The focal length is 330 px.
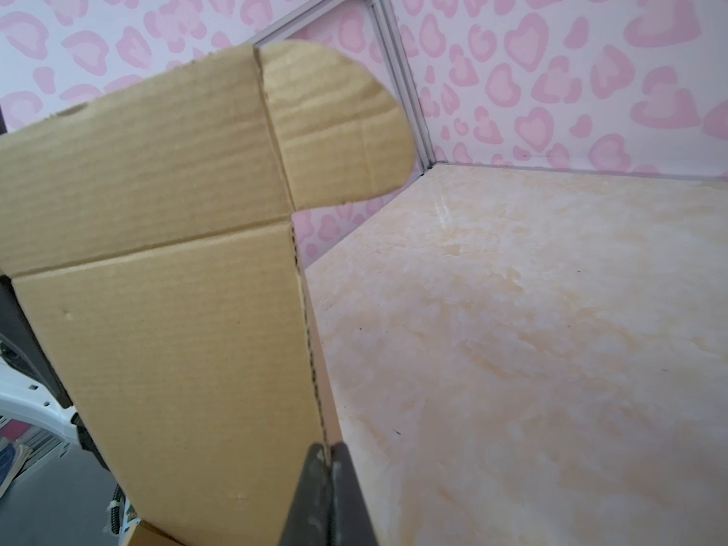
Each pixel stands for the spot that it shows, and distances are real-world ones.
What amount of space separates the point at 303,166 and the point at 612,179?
0.586 meters

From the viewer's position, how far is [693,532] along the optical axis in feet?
0.773

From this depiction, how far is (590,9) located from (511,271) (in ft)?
1.094

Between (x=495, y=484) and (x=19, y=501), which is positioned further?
(x=19, y=501)

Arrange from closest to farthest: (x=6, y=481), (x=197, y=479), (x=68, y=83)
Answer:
(x=197, y=479)
(x=68, y=83)
(x=6, y=481)

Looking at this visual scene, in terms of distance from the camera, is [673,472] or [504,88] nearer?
[673,472]

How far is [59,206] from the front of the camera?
91mm

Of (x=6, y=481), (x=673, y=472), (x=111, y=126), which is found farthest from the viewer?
(x=6, y=481)

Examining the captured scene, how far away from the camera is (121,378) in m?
0.130

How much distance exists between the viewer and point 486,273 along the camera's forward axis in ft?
1.589

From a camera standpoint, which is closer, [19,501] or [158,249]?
[158,249]

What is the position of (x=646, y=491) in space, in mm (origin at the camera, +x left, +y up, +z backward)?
(-201, -147, -258)

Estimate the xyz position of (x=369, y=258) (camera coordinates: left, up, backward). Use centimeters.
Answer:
(-0.7, 2.6, -63.8)

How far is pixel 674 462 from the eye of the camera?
265 mm

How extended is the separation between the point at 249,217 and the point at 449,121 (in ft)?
2.539

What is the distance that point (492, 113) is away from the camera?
667 mm

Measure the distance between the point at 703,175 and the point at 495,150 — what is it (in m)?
0.311

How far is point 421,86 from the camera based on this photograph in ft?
2.515

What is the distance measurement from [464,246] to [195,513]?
48.4 centimetres

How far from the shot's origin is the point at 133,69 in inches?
20.98

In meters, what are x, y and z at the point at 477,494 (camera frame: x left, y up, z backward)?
(-0.096, -0.179, -0.291)

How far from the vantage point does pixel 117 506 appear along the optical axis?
1.361ft

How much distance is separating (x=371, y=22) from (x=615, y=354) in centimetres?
72.5
